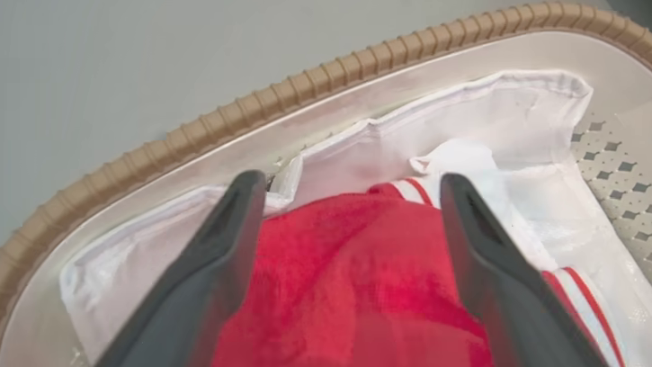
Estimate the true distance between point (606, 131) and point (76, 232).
approx. 0.236 metres
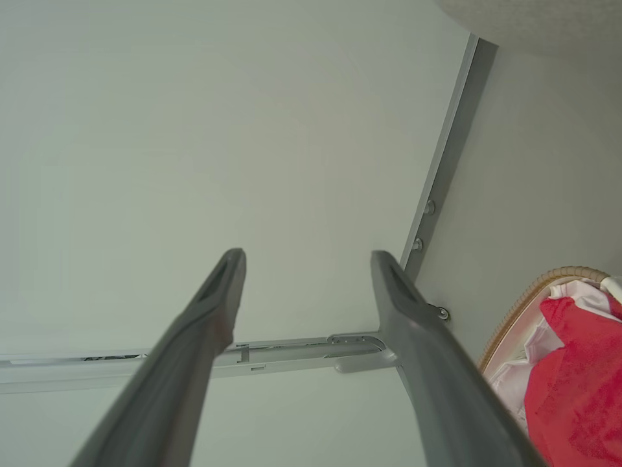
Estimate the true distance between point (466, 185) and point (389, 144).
approx. 0.194 metres
